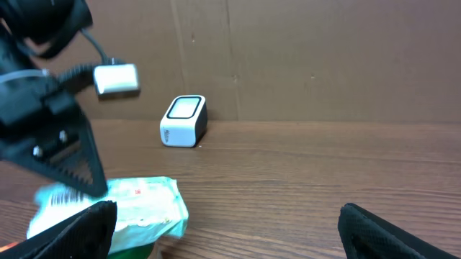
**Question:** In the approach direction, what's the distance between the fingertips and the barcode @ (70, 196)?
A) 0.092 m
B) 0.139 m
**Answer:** A

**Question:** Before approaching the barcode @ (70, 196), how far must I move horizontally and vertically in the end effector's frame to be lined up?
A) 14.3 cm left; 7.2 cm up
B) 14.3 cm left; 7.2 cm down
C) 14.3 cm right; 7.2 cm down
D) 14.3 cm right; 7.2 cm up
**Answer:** B

